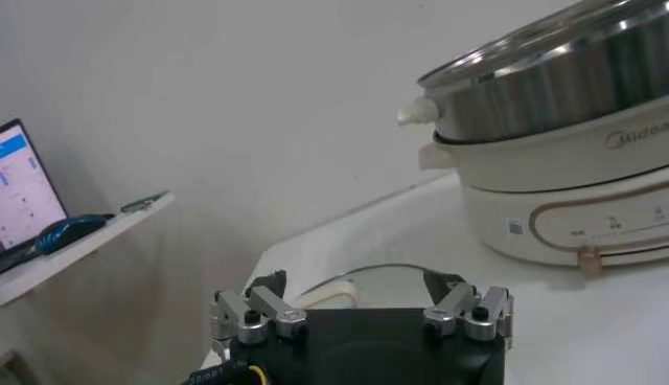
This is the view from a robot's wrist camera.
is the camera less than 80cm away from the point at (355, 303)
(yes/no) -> yes
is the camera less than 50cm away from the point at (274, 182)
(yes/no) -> no
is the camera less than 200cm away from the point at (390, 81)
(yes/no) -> yes
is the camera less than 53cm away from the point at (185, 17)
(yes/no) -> no
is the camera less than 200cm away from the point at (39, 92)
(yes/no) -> yes
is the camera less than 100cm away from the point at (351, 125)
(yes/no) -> yes
